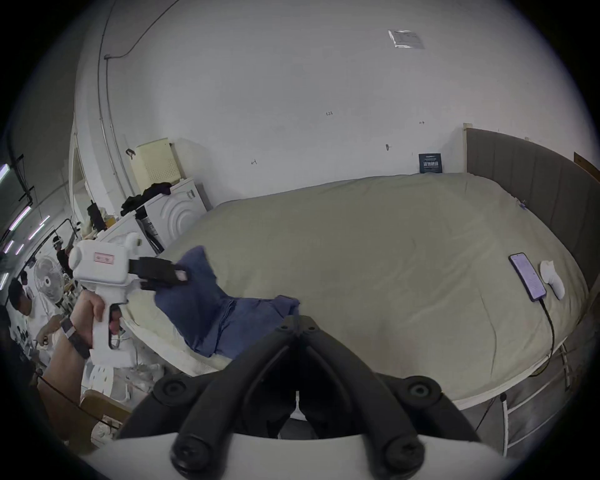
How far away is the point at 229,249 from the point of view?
2.280 feet

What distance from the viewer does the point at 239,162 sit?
130.2cm

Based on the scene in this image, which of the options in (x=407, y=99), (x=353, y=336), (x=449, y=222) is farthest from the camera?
(x=407, y=99)

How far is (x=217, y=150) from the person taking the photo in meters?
1.277

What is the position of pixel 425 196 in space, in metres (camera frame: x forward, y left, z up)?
(0.651, -0.562, 0.197)

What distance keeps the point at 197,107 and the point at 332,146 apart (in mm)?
1196

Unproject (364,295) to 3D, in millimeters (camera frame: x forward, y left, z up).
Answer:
(362, -142, -120)

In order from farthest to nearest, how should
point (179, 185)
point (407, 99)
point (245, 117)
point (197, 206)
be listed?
point (197, 206) > point (179, 185) > point (245, 117) > point (407, 99)

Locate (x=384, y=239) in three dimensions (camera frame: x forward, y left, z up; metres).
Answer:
(0.496, -0.254, 0.004)

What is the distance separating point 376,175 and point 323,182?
379mm

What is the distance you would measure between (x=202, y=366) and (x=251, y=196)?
1.347 m

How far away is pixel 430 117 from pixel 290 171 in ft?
3.564

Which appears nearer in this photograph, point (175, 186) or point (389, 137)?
point (389, 137)

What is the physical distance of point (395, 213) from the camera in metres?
0.601

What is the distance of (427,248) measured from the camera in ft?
1.340

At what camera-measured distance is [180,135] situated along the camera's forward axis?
124.1 cm

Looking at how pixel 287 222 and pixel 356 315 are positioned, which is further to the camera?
pixel 287 222

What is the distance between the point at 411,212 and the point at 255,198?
106.9 cm

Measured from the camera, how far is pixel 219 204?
1.438 meters

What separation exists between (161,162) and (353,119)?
1.613 meters

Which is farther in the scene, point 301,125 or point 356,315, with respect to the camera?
point 301,125

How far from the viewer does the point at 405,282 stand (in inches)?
13.83

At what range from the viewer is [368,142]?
39.16 inches
